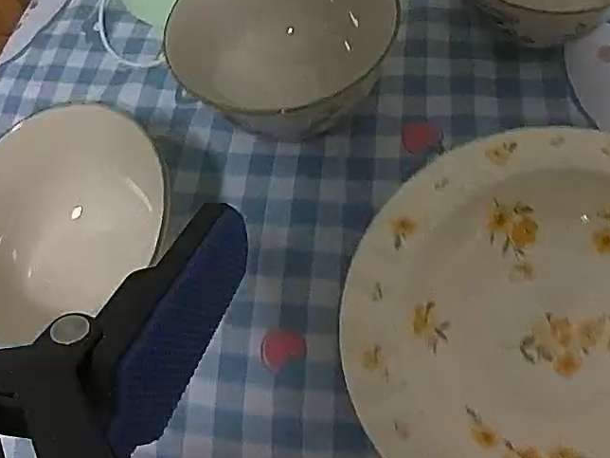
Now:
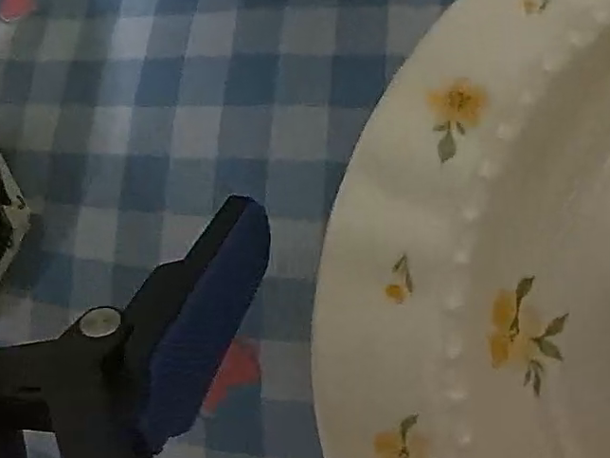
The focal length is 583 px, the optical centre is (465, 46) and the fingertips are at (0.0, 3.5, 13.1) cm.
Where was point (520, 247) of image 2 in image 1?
[429, 287]
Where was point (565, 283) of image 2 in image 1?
[450, 307]
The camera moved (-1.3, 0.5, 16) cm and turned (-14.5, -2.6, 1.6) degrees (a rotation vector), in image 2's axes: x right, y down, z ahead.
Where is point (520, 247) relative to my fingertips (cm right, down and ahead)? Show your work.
Match in image 1: (429, 287)
Lens distortion: too large to triangulate
Depth by eye ≈ 10.9 cm
Right of the camera ≈ 1.1 cm
Down from the camera ≈ 3.9 cm
From the fingertips = (right, down, depth) - fingertips = (1.1, 3.9, 10.9) - (0.0, 3.5, 13.1) = (1.1, 0.4, -2.2) cm
If I closed now, would that point be between the fingertips? yes
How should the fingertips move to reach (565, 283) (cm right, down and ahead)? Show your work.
Match in image 1: (450, 307)
Lens distortion: too large to triangulate
Depth by eye ≈ 11.3 cm
Right of the camera ≈ 2.1 cm
Down from the camera ≈ 4.9 cm
From the fingertips = (right, down, depth) - fingertips = (2.1, 4.9, 11.3) - (0.0, 3.5, 13.1) = (2.1, 1.4, -1.8) cm
If I closed now, would that point be between the fingertips? maybe
